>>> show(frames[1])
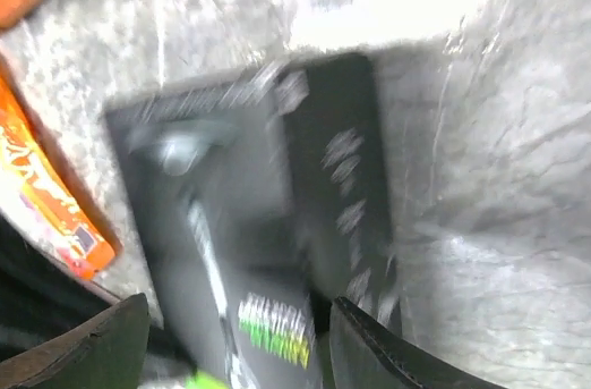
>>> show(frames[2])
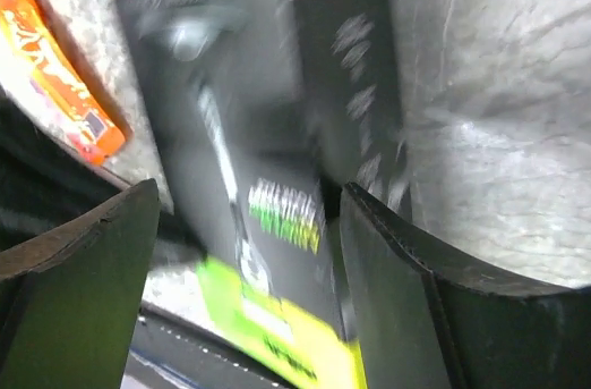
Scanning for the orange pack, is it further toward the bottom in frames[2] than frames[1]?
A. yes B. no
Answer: B.
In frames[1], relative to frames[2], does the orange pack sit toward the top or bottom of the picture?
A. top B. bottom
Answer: B.
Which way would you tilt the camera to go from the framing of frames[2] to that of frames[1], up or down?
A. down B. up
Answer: B.
